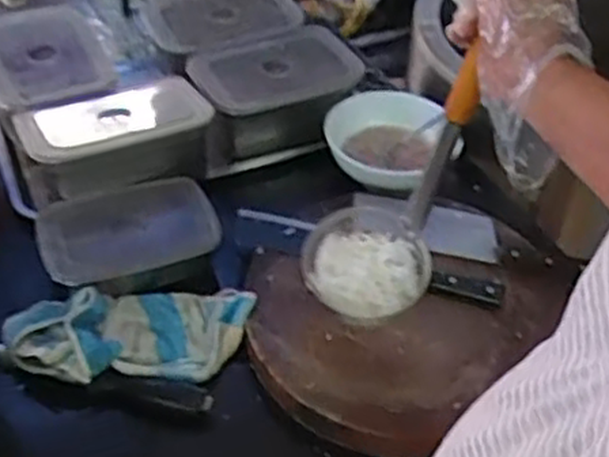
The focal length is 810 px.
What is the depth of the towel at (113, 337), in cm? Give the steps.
Edge pixels: (1, 333), (242, 340)
Real size ≈ 24.3 cm
Size in pixels = sqrt((242 - 1)^2 + (340 - 333)^2) = 241 px
Depth = focal length * real size / size in pixels = 810 * 24.3 / 241 = 81.7 cm
